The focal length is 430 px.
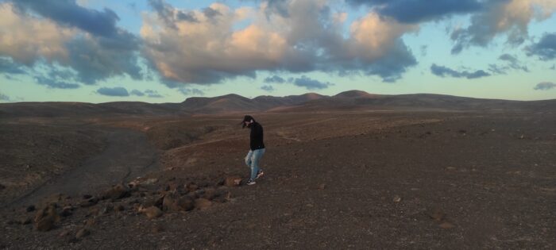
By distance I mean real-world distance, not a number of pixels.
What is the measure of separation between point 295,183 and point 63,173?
16652mm

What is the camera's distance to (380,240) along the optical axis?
8.33m

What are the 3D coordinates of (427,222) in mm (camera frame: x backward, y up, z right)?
(-9352, -2135, 3271)

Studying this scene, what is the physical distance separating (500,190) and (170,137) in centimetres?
3525

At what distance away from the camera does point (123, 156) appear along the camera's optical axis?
32281 mm

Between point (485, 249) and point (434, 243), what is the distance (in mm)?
868

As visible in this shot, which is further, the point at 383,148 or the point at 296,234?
the point at 383,148

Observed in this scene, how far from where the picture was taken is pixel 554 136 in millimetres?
23000

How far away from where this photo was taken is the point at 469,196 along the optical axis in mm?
11594

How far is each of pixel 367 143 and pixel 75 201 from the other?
49.4 ft

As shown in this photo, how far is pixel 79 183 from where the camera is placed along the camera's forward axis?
852 inches

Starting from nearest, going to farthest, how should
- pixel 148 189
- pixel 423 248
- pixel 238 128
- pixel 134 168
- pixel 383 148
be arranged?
pixel 423 248 → pixel 148 189 → pixel 383 148 → pixel 134 168 → pixel 238 128

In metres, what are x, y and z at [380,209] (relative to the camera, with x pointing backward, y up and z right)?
(-10.50, -2.07, 2.50)

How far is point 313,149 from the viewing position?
22.7 metres

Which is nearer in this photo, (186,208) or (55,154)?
(186,208)

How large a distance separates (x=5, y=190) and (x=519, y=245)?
66.0 ft

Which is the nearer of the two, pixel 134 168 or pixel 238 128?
pixel 134 168

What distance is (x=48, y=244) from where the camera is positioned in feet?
29.0

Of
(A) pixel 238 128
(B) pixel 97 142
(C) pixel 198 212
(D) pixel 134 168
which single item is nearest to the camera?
(C) pixel 198 212

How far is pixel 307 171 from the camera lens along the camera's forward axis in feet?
54.5

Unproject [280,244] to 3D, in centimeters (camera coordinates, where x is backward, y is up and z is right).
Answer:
(-827, -230, 5)

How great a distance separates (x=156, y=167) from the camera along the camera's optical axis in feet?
87.5

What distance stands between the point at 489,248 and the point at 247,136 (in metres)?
29.0
